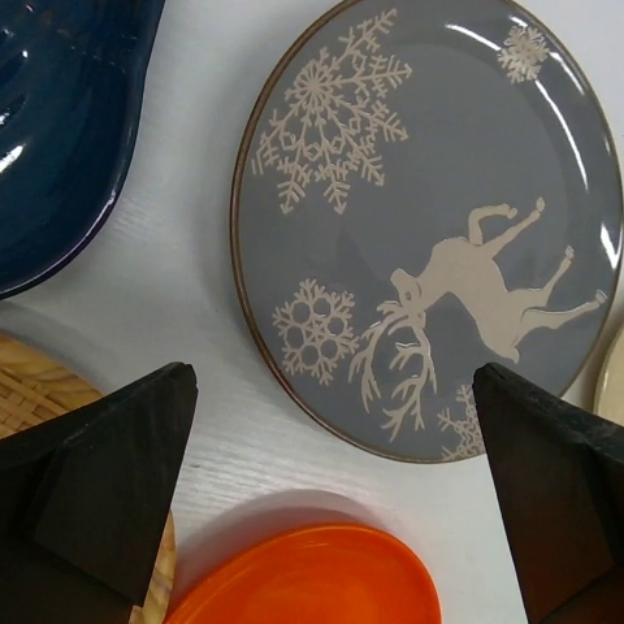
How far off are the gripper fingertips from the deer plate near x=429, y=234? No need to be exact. 11 centimetres
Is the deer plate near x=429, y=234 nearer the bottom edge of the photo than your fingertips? no
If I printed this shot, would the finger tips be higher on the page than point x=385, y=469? yes
